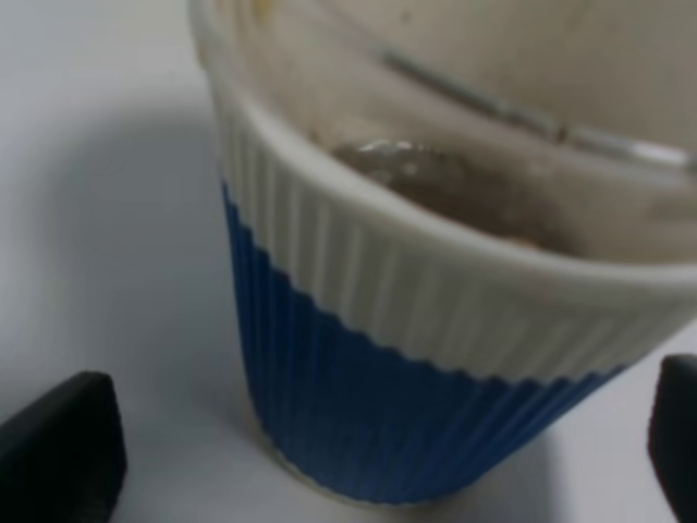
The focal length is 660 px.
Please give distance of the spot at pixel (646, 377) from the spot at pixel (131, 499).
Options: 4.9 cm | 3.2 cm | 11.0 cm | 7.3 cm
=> 11.0 cm
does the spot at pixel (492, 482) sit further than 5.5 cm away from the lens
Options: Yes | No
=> Yes
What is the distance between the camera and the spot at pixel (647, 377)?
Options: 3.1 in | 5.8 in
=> 5.8 in
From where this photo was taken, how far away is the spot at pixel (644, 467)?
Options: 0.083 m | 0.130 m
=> 0.130 m
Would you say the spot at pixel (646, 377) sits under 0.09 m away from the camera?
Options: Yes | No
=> No
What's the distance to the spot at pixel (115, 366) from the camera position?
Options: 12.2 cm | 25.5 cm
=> 12.2 cm
